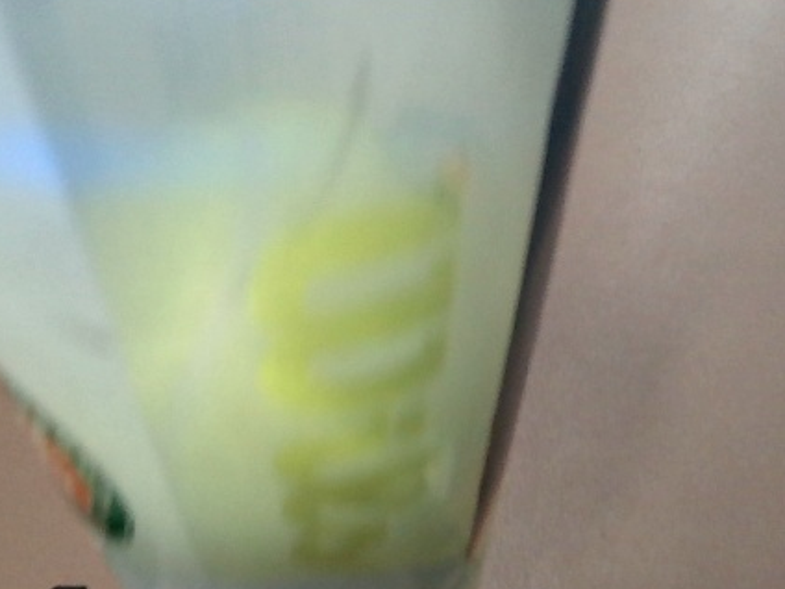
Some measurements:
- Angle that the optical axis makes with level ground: 42°
